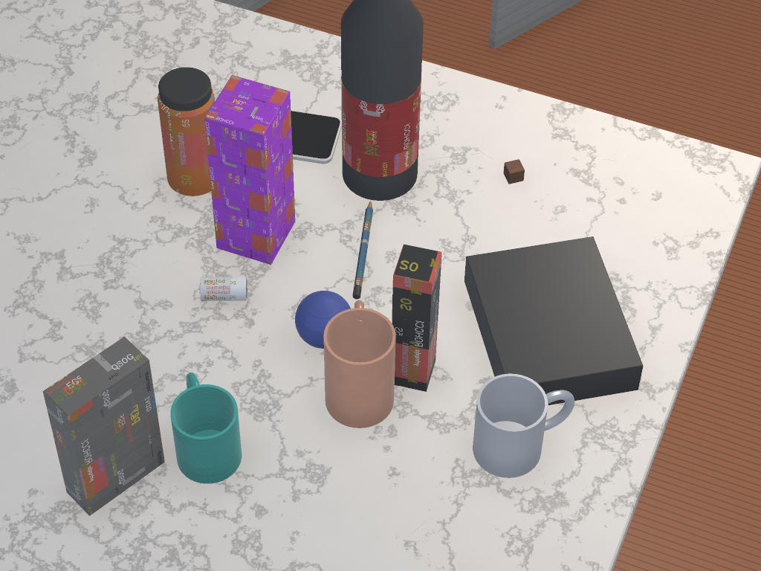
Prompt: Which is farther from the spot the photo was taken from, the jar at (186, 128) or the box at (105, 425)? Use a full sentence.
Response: Between the jar at (186, 128) and the box at (105, 425), the greater distance from the camera belongs to the jar.

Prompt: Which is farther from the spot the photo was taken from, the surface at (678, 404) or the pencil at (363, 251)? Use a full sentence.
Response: Between the surface at (678, 404) and the pencil at (363, 251), the greater distance from the camera belongs to the surface at (678, 404).

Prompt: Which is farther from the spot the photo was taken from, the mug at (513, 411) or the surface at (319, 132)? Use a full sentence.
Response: Between the mug at (513, 411) and the surface at (319, 132), the greater distance from the camera belongs to the surface at (319, 132).

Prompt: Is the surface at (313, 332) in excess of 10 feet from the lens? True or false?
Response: false

